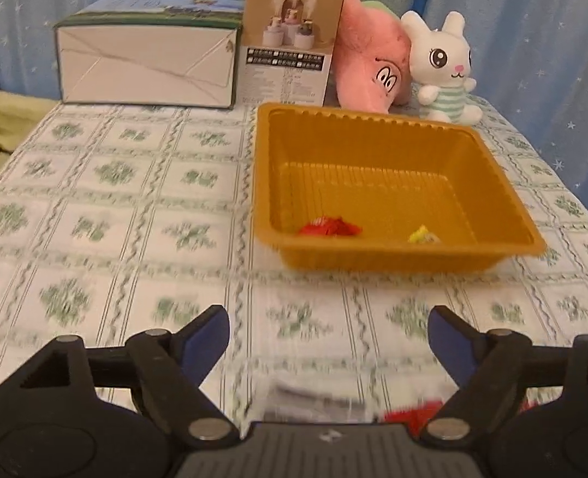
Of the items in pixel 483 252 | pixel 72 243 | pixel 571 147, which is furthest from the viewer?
pixel 571 147

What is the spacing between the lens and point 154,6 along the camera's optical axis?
52.7cm

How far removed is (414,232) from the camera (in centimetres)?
41.2

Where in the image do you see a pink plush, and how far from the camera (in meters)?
(373, 57), 0.549 meters

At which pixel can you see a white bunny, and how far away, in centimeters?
(441,68), 52.2 centimeters

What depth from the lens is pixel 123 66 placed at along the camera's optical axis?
496 mm

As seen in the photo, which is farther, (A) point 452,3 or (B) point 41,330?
(A) point 452,3

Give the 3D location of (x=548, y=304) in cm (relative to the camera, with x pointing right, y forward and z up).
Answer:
(26.4, 36.3, -7.3)

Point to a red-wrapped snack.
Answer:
(331, 227)

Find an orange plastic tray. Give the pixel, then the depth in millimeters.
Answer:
(499, 190), 399 millimeters

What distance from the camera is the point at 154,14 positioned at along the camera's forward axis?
1.597 feet

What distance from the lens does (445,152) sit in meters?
0.473

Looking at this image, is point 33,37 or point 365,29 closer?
point 365,29

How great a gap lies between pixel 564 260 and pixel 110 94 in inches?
25.52

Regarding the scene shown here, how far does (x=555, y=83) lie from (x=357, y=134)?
24.86 inches

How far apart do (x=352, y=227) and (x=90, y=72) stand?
1.402 feet

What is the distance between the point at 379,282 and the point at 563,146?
77.9 cm

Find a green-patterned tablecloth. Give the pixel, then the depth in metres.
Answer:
(84, 218), 0.370 metres

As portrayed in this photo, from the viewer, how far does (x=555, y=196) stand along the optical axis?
50.6 cm

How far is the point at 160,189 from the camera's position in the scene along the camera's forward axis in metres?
0.415

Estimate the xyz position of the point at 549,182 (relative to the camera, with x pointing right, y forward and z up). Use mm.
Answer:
(390, 532, 82)

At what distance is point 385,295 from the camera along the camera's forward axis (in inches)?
13.94
